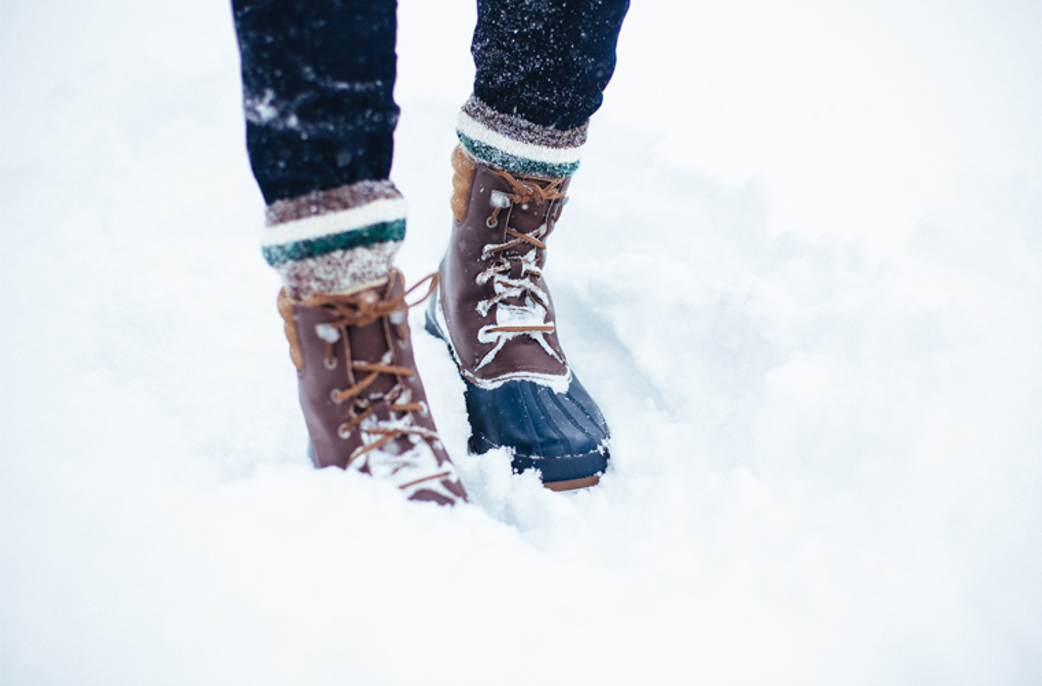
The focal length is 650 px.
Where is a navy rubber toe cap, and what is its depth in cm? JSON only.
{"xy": [540, 428], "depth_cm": 53.2}
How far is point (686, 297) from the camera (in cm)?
64.2
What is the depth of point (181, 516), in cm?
42.9
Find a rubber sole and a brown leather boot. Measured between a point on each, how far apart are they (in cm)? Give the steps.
Rubber sole: pixel (543, 465), depth ≈ 52.5 cm
Brown leather boot: pixel (514, 327), depth ≈ 56.5 cm
Difference across the image ≈ 11.6 cm
Depth difference = 56.5 - 52.5 = 4.0 cm
Total distance = √(difference across the image² + depth difference²) = √(11.6² + 4.0²) = 12.3 cm
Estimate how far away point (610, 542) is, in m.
0.47
